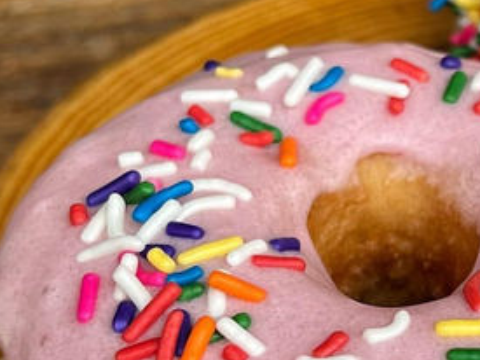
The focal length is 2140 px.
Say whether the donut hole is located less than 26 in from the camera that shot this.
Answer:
Yes.
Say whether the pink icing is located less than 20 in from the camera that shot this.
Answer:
Yes.
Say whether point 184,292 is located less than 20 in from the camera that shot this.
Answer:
Yes.
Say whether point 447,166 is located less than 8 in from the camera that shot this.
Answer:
No.
